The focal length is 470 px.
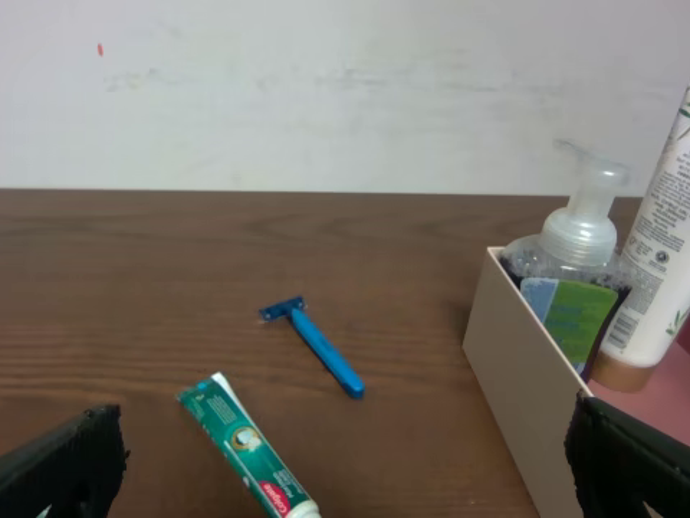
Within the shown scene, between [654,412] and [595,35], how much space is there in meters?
0.44

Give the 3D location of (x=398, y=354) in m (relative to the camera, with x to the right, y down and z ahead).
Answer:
(0.042, 0.074, 0.365)

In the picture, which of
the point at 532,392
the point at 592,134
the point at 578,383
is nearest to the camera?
the point at 578,383

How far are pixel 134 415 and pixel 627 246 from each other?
0.34 metres

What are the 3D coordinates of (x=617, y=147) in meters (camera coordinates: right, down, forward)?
(0.365, -0.149, 0.629)

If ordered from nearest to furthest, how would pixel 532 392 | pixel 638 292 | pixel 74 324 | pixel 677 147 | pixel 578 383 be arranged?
1. pixel 578 383
2. pixel 532 392
3. pixel 677 147
4. pixel 638 292
5. pixel 74 324

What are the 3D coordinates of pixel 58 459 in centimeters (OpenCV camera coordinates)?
(-4.5, 3.2, 7.2)

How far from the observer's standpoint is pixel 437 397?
0.33m

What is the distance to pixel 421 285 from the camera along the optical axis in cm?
44.8

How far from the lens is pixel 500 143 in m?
0.61

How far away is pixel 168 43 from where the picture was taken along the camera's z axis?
0.51 meters

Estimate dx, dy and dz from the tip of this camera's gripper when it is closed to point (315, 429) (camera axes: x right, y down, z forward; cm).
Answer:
(-1.6, 7.6, 20.5)

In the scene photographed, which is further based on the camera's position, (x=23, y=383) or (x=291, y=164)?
(x=291, y=164)

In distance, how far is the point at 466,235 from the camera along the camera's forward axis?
54.1 centimetres

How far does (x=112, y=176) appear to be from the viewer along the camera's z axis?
584mm

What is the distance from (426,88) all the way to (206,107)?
0.26 meters

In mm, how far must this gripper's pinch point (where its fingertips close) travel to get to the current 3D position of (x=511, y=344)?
219

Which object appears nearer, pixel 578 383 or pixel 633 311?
pixel 578 383

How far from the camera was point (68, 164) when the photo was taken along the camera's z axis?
1.875 ft

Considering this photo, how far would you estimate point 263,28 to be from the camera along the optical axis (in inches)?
20.14

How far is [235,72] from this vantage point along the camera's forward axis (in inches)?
21.00

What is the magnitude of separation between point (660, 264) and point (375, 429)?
0.21 meters

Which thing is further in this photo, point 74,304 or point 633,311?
point 74,304

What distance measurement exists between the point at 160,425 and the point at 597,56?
1.996ft

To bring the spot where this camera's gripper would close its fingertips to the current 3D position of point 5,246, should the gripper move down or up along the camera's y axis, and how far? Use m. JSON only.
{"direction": "up", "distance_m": 0.046}

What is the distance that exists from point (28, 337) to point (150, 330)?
0.09m

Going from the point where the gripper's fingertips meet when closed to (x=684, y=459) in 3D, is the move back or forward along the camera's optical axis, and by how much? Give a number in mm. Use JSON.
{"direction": "back", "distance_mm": 30}
